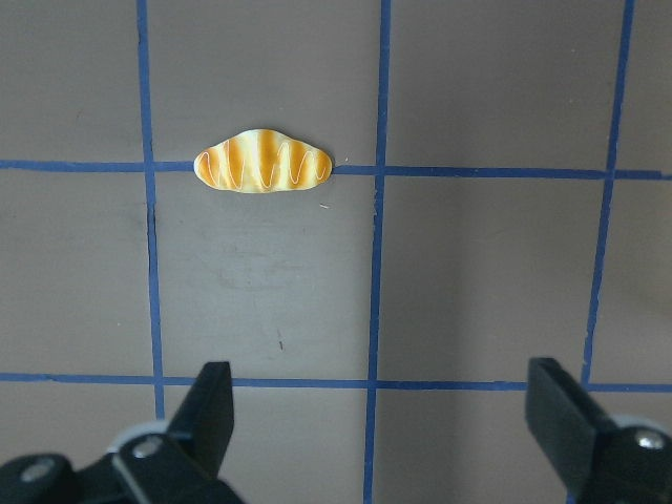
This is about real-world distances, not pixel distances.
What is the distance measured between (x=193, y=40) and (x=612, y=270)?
0.497 m

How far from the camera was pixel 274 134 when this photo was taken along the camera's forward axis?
48.3 centimetres

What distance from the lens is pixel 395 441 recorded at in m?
0.567

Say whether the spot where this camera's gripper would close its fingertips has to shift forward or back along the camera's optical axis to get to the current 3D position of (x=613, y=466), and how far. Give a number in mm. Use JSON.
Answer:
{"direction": "back", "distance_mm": 69}

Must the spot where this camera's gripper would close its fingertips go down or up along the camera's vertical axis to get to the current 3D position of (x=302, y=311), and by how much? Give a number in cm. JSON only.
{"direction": "down", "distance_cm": 2.8}

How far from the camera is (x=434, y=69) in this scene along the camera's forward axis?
1.612 feet

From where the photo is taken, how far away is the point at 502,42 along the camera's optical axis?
19.16 inches

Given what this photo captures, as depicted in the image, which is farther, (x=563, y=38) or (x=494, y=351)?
(x=494, y=351)

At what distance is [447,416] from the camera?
56.1cm

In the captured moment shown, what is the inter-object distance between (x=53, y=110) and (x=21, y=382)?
11.98 inches

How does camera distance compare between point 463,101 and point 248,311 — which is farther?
point 248,311

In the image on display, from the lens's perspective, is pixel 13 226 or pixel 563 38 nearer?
pixel 563 38

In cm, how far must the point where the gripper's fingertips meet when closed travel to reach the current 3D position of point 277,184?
35.0

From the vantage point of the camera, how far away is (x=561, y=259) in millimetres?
527

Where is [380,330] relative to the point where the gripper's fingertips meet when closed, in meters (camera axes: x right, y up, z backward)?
(0.028, -0.050, -0.383)

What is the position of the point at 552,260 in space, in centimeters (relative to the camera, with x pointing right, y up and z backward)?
(22.4, -1.1, -52.8)

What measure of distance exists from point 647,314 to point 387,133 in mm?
347

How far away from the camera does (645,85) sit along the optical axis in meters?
0.494

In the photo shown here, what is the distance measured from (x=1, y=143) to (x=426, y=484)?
0.597 meters

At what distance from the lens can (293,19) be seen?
482 millimetres

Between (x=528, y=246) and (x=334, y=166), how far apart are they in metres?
0.223

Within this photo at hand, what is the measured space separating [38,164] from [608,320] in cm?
63.1

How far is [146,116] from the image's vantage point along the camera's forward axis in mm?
499

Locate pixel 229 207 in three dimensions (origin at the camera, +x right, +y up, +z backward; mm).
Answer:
(-121, 45, -517)

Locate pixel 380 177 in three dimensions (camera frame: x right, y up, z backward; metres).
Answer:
(0.037, 0.075, -0.511)
